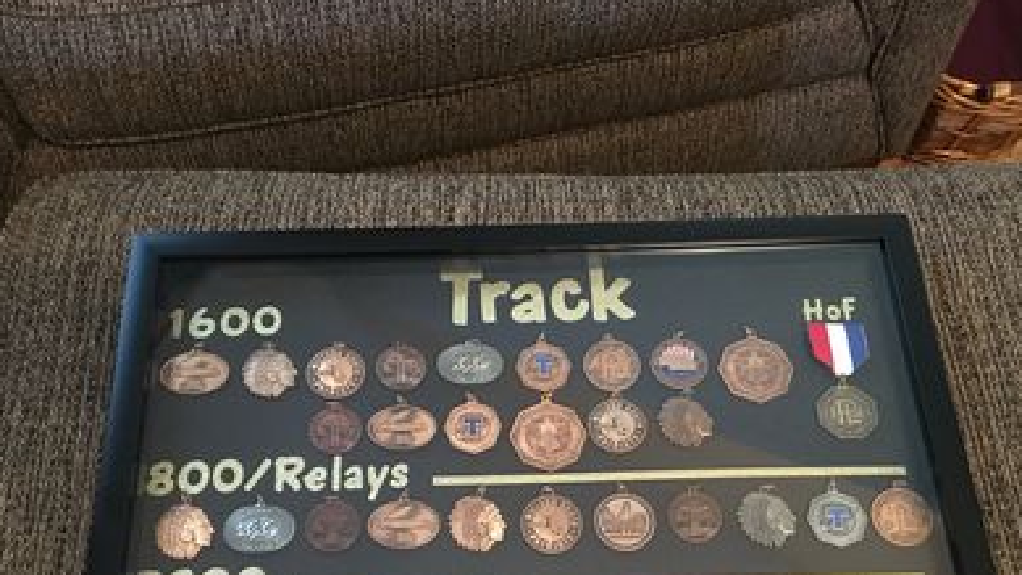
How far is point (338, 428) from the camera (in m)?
0.746
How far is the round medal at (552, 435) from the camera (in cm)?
74.2
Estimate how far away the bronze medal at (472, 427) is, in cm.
74.5
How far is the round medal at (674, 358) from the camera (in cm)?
76.9
